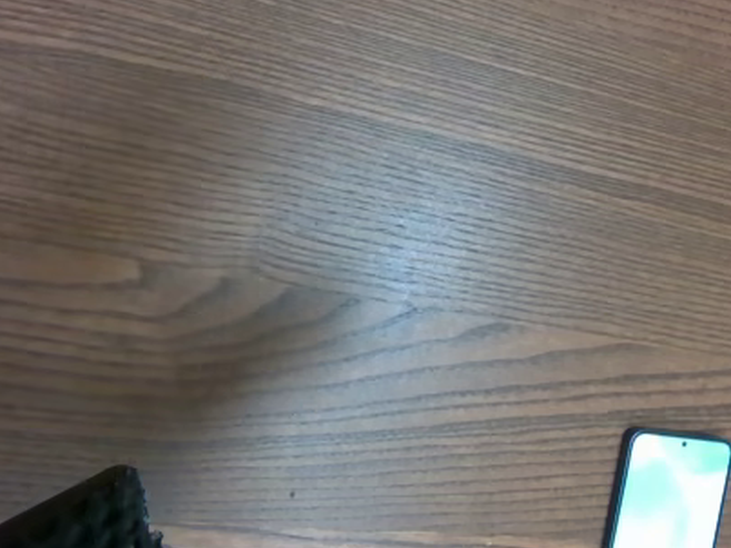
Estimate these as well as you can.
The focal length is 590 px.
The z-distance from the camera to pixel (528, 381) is 0.321 m.
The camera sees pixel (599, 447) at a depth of 0.330 m.
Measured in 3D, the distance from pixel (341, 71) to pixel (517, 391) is 0.192 m.
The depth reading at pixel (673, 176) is 0.333 m.
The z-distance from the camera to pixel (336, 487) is 0.303 m.
